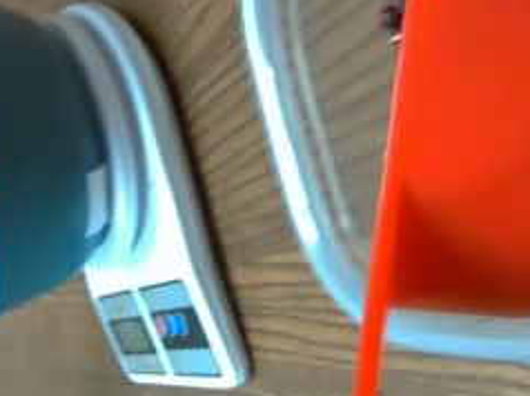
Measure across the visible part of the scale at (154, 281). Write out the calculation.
Real size: about 21.1 cm
Edges: (73, 5), (185, 384)
Size in pixels = sqrt((185 - 73)^2 + (384 - 5)^2) = 395 px
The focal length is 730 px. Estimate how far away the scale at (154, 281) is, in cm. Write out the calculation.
Distance from the camera = focal length * real size / size in pixels = 730 * 21.1 / 395 = 39.0 cm
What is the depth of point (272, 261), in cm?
33.5
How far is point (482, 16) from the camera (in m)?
0.086
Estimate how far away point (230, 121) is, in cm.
33.5
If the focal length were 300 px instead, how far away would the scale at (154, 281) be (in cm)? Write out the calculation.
Distance from the camera = focal length * real size / size in pixels = 300 * 21.1 / 395 = 16.0 cm
